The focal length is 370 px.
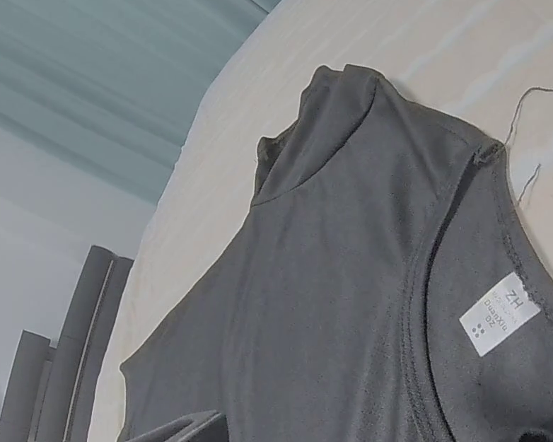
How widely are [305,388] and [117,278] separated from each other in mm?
2294

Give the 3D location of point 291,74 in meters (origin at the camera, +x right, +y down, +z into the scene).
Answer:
(0.016, -0.218, 0.536)

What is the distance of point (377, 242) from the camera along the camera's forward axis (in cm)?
20.4

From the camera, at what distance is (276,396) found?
228mm

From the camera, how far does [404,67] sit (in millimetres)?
273

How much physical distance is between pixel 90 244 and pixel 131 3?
1453 millimetres

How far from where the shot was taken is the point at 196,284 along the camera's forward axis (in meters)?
0.459

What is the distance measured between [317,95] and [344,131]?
0.110 meters

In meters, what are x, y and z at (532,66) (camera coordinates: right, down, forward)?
(0.136, -0.089, 0.159)

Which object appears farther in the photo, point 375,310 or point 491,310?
point 375,310

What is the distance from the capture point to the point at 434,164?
0.185 meters

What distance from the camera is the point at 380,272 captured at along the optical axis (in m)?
0.192

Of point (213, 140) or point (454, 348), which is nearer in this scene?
point (454, 348)

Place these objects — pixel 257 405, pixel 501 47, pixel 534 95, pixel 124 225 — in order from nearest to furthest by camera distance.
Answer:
pixel 534 95, pixel 501 47, pixel 257 405, pixel 124 225

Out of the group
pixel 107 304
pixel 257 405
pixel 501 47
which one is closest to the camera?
pixel 501 47

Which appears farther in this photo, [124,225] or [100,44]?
[124,225]

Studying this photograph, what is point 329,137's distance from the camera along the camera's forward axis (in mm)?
298

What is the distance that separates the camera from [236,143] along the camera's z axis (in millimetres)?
618

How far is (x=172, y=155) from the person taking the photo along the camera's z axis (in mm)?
2398

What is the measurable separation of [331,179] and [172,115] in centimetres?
203.1

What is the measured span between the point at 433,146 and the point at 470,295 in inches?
3.57

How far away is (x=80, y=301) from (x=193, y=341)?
6.688 ft

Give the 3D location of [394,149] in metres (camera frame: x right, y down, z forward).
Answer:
(0.074, -0.047, 0.225)
